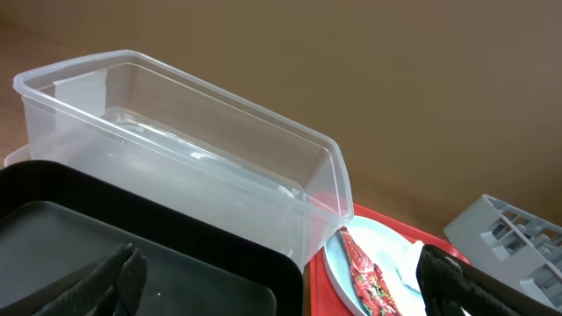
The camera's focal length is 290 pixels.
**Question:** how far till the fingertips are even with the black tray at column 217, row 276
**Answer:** Around 125 mm forward.

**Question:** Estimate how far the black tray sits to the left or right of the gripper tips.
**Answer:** About 62 mm left, I think.

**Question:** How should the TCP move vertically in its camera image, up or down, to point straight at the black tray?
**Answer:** I'd say down.

